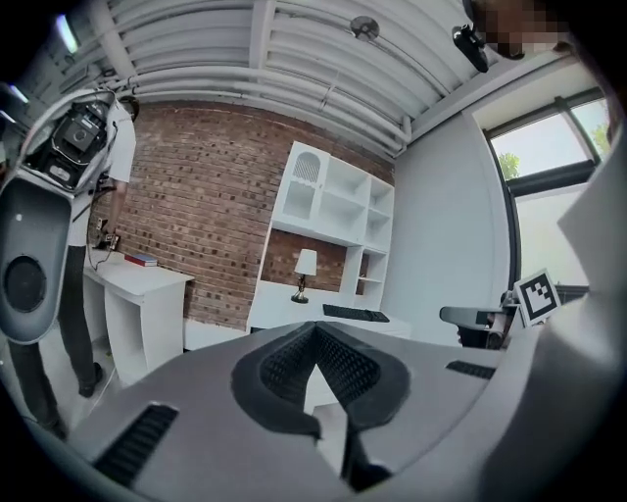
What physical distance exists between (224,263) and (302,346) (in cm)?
123.4

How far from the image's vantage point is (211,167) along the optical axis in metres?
1.058

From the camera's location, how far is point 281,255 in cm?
123.9

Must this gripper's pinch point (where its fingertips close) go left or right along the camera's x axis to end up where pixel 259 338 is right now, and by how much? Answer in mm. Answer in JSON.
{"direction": "left", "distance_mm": 41}

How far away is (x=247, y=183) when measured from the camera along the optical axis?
1.162 m

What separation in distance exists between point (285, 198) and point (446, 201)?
1391 mm

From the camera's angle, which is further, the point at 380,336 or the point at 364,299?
the point at 364,299

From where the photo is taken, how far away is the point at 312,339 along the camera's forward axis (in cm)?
9.8

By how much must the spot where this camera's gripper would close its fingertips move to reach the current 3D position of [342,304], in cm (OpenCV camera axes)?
(23.5, 40.6, 109.1)

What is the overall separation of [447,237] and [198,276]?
6.884 ft

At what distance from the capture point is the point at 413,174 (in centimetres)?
140.6

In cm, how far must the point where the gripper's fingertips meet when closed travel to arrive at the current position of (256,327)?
57.5

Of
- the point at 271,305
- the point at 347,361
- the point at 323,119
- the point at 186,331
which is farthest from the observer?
the point at 323,119

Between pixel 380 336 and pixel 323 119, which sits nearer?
pixel 380 336

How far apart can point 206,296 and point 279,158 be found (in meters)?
1.391

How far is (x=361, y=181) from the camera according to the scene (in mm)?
1281

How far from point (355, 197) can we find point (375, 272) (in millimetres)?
729

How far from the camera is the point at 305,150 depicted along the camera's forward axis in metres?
0.991

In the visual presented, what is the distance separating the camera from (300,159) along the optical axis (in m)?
0.988

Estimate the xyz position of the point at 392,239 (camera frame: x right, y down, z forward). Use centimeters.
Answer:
(91.3, -12.5, 159.8)

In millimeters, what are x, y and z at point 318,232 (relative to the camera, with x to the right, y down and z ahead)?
(36, -123, 1023)

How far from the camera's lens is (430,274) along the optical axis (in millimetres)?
1099

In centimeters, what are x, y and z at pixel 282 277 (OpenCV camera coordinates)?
(-26.6, 23.5, 123.6)

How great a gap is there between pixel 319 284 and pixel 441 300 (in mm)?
1062

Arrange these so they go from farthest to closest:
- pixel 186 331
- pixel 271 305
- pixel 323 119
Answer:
1. pixel 323 119
2. pixel 186 331
3. pixel 271 305

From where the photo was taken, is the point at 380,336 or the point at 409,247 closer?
the point at 380,336

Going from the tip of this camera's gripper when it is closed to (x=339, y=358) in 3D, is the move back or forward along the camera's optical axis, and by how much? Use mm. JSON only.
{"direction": "back", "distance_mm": 33}
